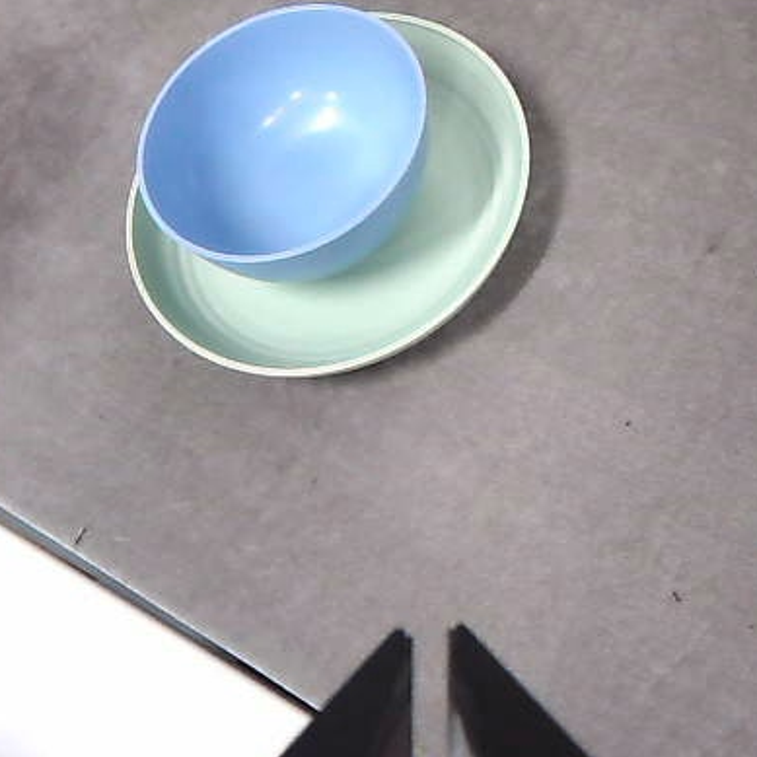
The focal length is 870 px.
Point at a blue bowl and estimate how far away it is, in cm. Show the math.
Pixel: (283, 143)
Edge pixels: (141, 143), (425, 143)
Size in the image = 425 - 141 = 284 px
Actual size ~ 13.2 cm
Depth = focal length * actual size / size in the image = 870 * 13.2 / 284 = 40.4 cm
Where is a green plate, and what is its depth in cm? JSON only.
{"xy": [347, 322], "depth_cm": 41.0}
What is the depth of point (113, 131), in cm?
49.0
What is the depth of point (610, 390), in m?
0.375
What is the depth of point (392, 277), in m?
0.412
